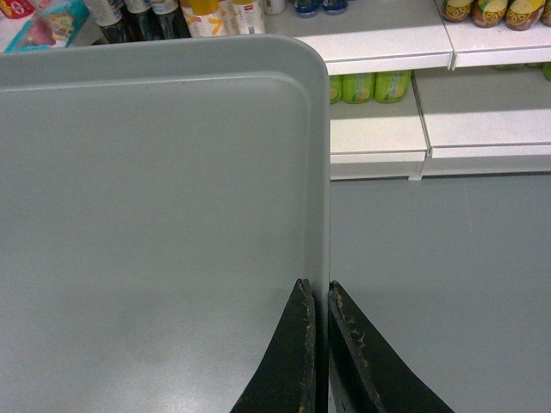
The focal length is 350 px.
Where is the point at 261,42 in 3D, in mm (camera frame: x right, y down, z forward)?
(-9, -74, 148)

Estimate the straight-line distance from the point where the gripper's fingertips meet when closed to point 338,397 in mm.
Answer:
30

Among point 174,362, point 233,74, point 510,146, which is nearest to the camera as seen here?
point 174,362

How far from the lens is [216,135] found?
146 mm

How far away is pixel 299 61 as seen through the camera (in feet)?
0.48

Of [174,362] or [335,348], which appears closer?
[335,348]

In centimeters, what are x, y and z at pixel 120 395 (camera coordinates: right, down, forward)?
(-4.6, 5.2, 9.8)

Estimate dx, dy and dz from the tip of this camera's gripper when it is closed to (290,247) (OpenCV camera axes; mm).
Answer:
(-6, -11, 15)

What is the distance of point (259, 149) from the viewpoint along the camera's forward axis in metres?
0.14

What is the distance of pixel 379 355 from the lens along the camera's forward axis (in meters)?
0.07

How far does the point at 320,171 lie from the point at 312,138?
0.078ft

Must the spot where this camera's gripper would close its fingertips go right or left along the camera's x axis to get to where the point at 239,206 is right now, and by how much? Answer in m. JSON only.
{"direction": "left", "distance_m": 0.024}

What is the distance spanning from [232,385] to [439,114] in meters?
1.08

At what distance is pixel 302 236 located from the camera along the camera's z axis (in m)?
0.12

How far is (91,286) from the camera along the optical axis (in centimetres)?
11.6

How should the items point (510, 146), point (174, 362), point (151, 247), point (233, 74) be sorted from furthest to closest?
point (510, 146) → point (233, 74) → point (151, 247) → point (174, 362)

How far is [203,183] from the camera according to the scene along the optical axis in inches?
5.27

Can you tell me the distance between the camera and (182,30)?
0.86m

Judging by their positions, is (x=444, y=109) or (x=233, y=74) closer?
(x=233, y=74)

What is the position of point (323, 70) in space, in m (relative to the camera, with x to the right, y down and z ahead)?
(0.016, -0.055, 0.132)

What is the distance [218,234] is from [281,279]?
0.03 m

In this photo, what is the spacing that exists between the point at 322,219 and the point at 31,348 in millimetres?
99

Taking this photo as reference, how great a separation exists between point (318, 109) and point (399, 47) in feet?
2.61

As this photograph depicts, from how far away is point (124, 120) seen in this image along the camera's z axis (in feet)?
0.51

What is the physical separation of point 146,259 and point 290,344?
0.224ft

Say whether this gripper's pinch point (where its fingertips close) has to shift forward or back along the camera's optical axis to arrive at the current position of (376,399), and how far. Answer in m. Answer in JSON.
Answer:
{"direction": "back", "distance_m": 0.041}

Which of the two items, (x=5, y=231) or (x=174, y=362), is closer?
(x=174, y=362)
